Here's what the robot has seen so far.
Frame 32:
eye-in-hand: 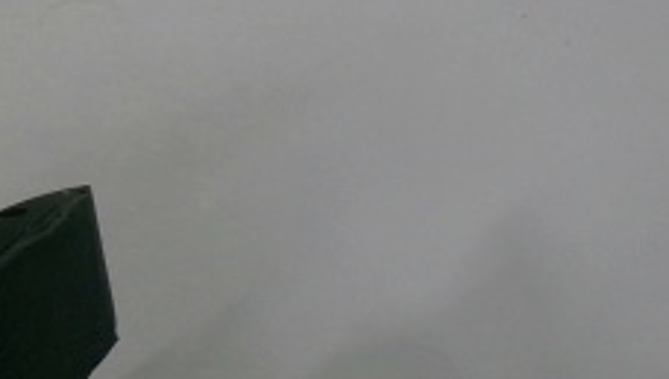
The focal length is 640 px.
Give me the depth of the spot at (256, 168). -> 6 in.
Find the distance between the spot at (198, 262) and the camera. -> It's 5 in away.
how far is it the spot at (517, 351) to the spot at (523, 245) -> The distance is about 1 in.
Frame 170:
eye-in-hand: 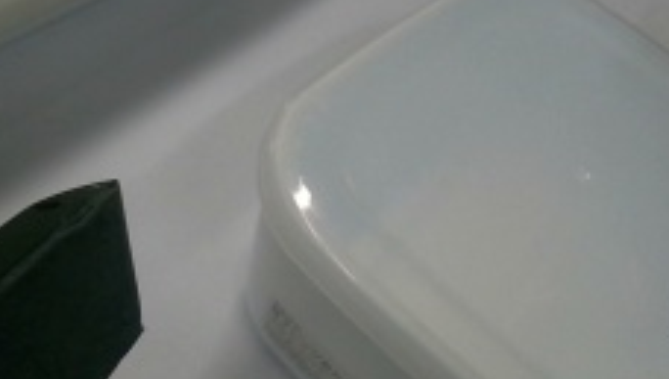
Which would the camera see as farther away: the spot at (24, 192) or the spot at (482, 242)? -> The spot at (24, 192) is the more distant one.
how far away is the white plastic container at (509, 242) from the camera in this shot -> It's 5 in away.
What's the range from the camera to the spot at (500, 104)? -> It's 6 in away.
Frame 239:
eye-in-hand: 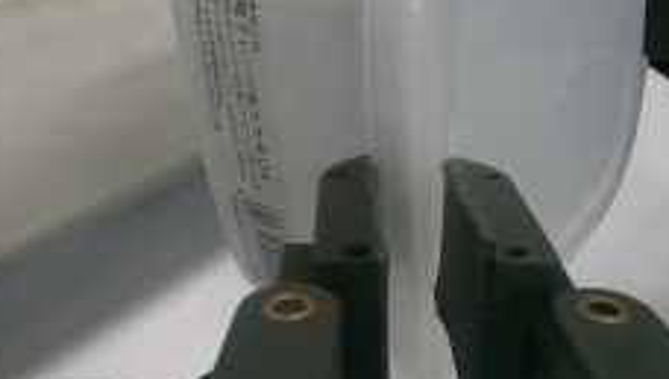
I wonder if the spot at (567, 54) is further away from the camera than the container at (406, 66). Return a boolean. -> True
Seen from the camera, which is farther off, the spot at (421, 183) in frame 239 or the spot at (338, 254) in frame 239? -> The spot at (421, 183) in frame 239 is deeper.
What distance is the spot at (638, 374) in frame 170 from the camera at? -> The spot at (638, 374) in frame 170 sits about 5 in away.
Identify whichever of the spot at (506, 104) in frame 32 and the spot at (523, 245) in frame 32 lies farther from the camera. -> Looks like the spot at (506, 104) in frame 32.
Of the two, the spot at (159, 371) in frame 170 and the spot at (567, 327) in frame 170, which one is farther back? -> The spot at (159, 371) in frame 170 is further.
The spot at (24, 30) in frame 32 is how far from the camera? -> 6 in.
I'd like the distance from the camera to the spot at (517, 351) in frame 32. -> It's about 5 in away.
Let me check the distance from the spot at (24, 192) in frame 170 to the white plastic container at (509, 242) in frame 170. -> roughly 5 in
